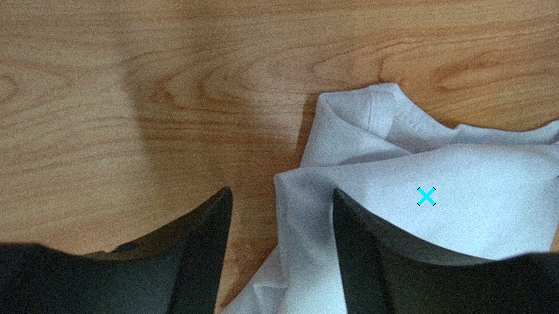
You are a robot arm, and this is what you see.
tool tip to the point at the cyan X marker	0.080 meters
